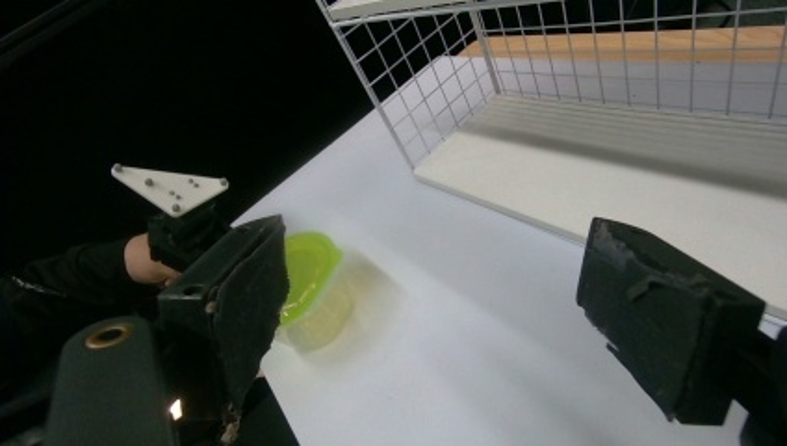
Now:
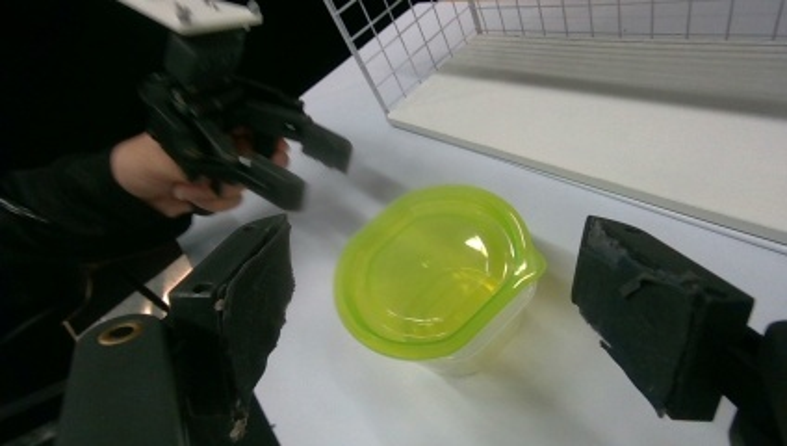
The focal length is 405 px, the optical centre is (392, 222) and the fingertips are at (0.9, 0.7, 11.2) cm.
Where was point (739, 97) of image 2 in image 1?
[739, 174]
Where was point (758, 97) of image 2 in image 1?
[756, 175]
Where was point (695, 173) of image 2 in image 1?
[698, 246]
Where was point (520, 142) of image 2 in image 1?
[539, 206]
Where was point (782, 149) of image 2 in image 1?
[778, 228]
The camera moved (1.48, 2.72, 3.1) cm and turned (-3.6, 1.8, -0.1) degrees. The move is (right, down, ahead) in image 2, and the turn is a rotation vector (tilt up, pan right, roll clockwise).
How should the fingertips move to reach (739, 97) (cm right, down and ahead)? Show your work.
Same point in image 1: (739, 174)
Lens distortion: small
Corrected for the turn = (739, 174) rotated by (3.6, -1.8, 0.1) degrees = (721, 150)
Shift in y = 150 - 97 = 53 px
Pixels from centre = 150 - 222 = -72 px
Depth = (focal length * move down - pixels from centre * move ahead) / shift = (405 * 2.72 - (-72) * 3.1) / 53 = (1101.6 - (-223.2)) / 53 = 1324.8 / 53 = 25.0 cm
Right of the camera: about 21.7 cm
Down from the camera: about -7.8 cm
Offset = (right, down, depth) - fingertips = (21.7, -7.8, 25.0) - (0.9, 0.7, 11.2) = (20.8, -8.5, 13.8) cm
Would the fingertips close on that exact spot? no
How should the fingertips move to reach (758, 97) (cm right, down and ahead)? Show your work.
Same point in image 1: (756, 175)
Lens distortion: small
Corrected for the turn = (756, 175) rotated by (3.6, -1.8, 0.1) degrees = (737, 151)
Shift in y = 151 - 97 = 54 px
Pixels from centre = 151 - 222 = -71 px
Depth = (focal length * move down - pixels from centre * move ahead) / shift = (405 * 2.72 - (-71) * 3.1) / 54 = (1101.6 - (-220.1)) / 54 = 1321.7 / 54 = 24.5 cm
Right of the camera: about 22.3 cm
Down from the camera: about -7.6 cm
Offset = (right, down, depth) - fingertips = (22.3, -7.6, 24.5) - (0.9, 0.7, 11.2) = (21.4, -8.3, 13.3) cm
Would the fingertips close on that exact spot? no
